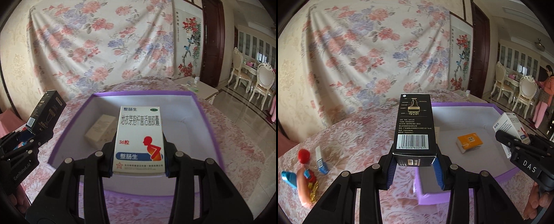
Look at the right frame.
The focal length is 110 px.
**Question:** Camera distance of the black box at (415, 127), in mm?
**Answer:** Depth: 101 millimeters.

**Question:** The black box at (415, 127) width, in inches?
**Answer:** Something like 1.5 inches.

